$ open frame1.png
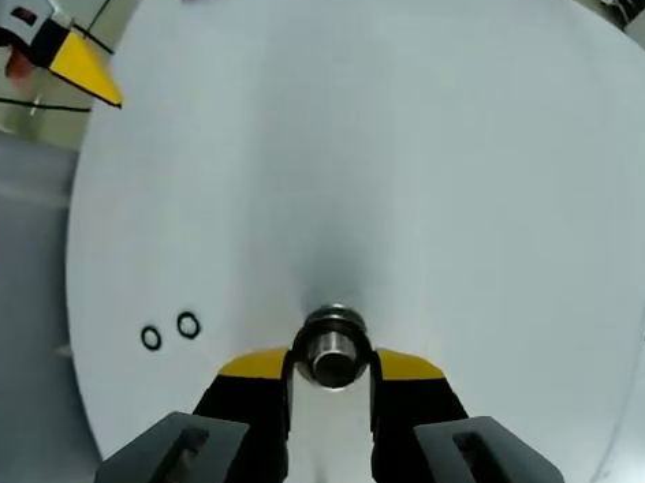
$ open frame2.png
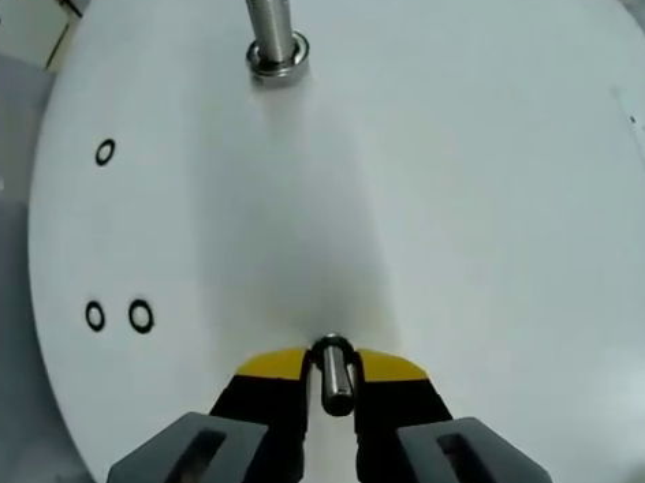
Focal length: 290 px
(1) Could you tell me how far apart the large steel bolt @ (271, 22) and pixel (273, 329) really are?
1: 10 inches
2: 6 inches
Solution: 2
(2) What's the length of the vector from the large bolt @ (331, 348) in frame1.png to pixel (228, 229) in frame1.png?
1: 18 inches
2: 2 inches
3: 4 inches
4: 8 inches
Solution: 3
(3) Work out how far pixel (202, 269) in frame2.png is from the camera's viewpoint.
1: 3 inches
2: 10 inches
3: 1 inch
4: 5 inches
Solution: 4
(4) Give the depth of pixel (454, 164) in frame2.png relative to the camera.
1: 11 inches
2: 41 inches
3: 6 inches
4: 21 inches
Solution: 3
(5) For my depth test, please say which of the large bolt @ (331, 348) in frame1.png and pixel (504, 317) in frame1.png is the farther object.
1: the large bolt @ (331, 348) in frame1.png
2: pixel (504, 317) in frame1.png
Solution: 2
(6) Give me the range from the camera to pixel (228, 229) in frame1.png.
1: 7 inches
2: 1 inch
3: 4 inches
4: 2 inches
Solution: 1
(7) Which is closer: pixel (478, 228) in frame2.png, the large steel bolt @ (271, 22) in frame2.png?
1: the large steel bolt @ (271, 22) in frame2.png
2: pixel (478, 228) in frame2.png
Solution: 1
